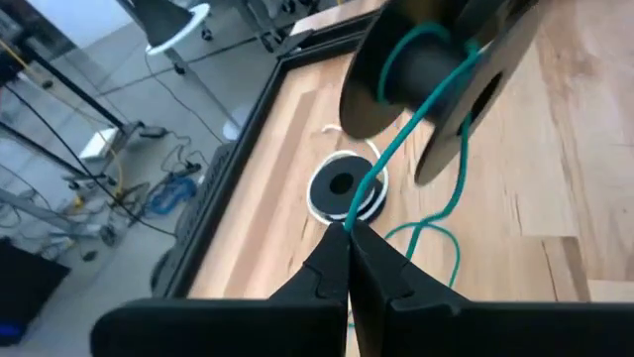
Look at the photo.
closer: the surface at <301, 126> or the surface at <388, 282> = The surface at <388, 282>
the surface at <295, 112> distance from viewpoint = 0.478 m
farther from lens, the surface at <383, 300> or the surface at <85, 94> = The surface at <85, 94>
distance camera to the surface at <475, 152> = 0.303 m
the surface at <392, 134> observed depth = 0.365 m
